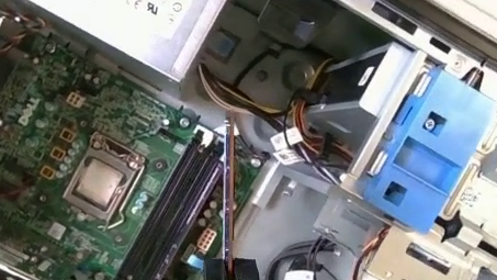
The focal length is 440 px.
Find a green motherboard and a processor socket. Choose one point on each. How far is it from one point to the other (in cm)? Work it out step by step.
Green motherboard: pixel (75, 155), depth ≈ 37.8 cm
Processor socket: pixel (103, 180), depth ≈ 37.7 cm
Offset in the image plane ≈ 3.3 cm
Depth offset = 37.8 − 37.7 = 0.1 cm
Total distance = √(offset in the image plane² + depth offset²) = √(3.3² + 0.1²) = 3.3 cm
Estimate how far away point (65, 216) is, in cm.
38.3
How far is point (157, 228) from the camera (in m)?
0.380
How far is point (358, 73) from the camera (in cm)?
26.8
